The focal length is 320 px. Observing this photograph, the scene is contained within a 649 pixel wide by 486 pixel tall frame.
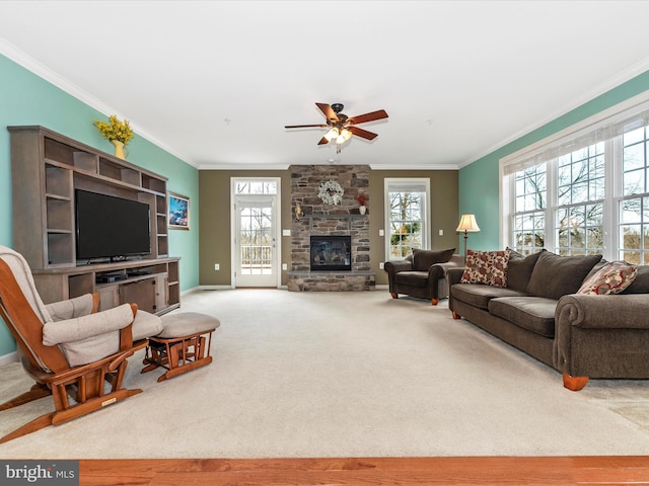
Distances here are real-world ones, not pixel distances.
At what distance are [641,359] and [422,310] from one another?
8.44 feet

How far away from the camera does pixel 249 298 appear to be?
18.5ft

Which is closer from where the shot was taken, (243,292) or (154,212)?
(154,212)

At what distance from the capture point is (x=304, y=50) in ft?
8.75

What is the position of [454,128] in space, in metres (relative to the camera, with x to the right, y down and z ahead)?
(1.85, -1.64, 4.57)

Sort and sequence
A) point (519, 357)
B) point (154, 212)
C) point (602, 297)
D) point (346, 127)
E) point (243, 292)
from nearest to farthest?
point (602, 297) → point (519, 357) → point (346, 127) → point (154, 212) → point (243, 292)

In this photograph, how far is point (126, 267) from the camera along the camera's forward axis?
3533 millimetres

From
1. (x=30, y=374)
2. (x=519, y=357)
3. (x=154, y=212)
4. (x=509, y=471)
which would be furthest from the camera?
(x=154, y=212)

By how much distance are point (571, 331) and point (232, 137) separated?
15.2 ft

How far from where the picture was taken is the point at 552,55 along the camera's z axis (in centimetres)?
277

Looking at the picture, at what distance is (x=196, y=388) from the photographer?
2.16 metres

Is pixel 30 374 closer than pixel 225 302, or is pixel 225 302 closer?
pixel 30 374

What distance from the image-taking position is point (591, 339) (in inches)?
82.1

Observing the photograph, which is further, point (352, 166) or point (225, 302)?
point (352, 166)

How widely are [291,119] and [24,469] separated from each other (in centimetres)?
392

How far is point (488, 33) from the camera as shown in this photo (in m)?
2.48

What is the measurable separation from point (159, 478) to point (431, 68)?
3497mm

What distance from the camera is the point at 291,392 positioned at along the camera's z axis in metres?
2.10

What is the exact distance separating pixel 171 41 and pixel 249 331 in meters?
2.79

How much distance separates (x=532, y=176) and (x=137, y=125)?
221 inches

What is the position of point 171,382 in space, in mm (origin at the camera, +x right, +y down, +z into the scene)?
(-1072, 980, 2260)

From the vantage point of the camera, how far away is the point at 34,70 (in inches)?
112

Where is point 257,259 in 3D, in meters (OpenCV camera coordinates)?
(-1.42, 0.35, 6.77)
